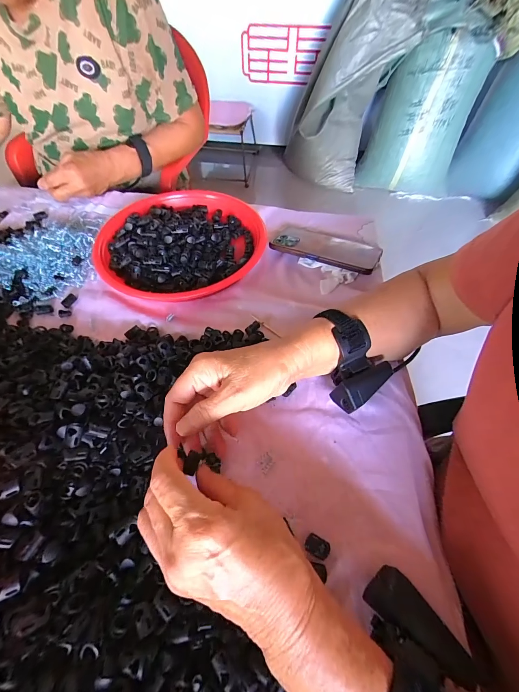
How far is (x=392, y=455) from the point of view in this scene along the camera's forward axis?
29.7cm

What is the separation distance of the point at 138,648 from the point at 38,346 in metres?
0.315

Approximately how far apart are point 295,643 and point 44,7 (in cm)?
84.0

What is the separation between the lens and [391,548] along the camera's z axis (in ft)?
0.826

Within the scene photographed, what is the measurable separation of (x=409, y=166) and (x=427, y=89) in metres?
0.259

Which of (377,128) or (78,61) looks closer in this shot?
(78,61)

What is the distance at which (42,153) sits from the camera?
0.620 metres

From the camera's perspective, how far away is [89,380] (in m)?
0.300

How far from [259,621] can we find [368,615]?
107mm

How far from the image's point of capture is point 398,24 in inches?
41.66

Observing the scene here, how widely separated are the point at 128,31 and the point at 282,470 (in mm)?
718

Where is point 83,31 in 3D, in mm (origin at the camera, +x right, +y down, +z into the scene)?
(-286, -512, 476)

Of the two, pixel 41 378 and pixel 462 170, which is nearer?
pixel 41 378

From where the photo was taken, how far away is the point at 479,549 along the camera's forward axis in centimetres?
23.7

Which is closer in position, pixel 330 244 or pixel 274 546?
pixel 274 546

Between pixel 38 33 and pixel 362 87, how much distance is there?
4.066 feet

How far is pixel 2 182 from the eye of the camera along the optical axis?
81.7cm

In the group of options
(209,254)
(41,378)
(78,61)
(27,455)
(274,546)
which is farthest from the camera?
(78,61)

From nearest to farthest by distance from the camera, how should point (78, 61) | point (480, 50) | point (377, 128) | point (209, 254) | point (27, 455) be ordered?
1. point (27, 455)
2. point (209, 254)
3. point (78, 61)
4. point (480, 50)
5. point (377, 128)

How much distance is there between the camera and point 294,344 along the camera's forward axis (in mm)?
273

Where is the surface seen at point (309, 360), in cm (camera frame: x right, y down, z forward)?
(4.8, 1.4, 28.0)

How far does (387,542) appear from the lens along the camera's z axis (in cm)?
25.4

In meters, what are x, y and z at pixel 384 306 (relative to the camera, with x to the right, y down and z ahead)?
(0.136, -0.043, 0.318)
